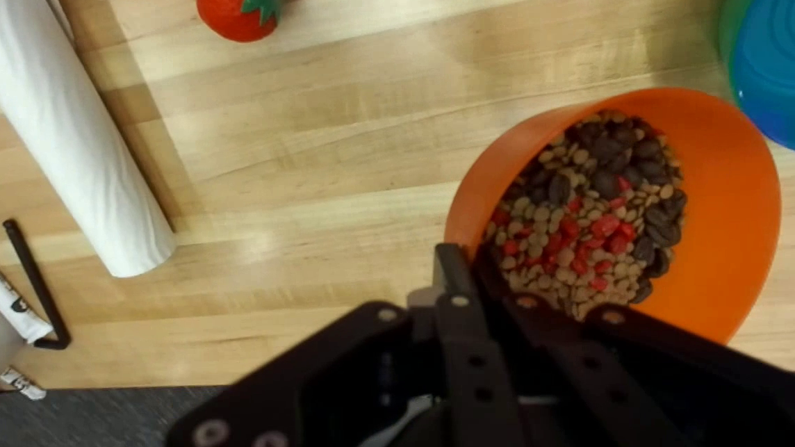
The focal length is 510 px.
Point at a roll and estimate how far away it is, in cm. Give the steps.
Location: (53, 119)
Edges: (20, 139), (96, 89)
Size in the image = sqrt((96 - 20)^2 + (139 - 89)^2) = 91 px
Actual size: about 5.4 cm
Distance from the camera = focal length * actual size / size in the image = 510 * 5.4 / 91 = 30.3 cm
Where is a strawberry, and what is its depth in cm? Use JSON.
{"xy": [234, 5], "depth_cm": 25.8}
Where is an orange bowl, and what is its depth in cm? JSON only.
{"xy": [727, 217], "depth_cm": 19.5}
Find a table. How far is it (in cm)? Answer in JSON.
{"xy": [317, 147], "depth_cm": 34.6}
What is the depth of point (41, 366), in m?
0.555
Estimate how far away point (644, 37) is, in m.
0.275
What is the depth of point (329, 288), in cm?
41.5
